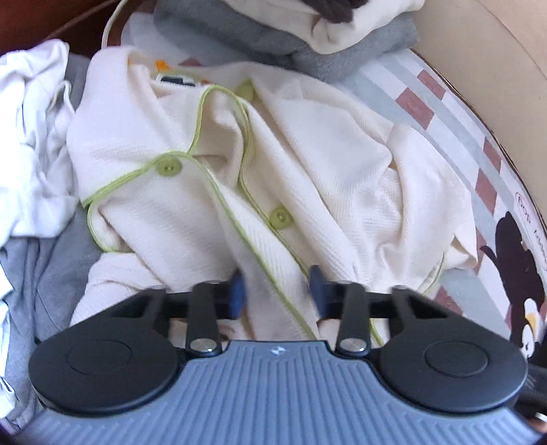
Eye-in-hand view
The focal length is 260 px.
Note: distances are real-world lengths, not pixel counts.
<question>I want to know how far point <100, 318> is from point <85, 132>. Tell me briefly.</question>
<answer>14.1 centimetres</answer>
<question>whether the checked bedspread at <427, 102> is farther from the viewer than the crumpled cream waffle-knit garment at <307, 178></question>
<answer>Yes</answer>
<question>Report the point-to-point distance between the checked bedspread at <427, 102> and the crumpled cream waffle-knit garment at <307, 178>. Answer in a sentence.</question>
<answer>It comes to 38.4 centimetres.</answer>
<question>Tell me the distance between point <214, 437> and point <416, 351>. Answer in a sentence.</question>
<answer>It comes to 5.5 centimetres.</answer>
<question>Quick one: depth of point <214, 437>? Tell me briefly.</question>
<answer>Estimated at 3.6 centimetres.</answer>
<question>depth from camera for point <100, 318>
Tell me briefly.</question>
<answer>Maybe 6.6 centimetres.</answer>
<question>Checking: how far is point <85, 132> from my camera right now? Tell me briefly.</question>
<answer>Roughly 13.7 centimetres from the viewpoint.</answer>
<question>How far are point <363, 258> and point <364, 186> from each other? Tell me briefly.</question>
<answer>5.9 centimetres or so.</answer>
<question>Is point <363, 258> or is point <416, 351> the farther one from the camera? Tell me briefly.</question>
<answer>Point <363, 258>, I'd say.</answer>
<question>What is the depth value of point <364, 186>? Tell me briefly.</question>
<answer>20.7 centimetres.</answer>
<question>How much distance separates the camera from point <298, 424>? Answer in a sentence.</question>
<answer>It's about 4.0 centimetres away.</answer>
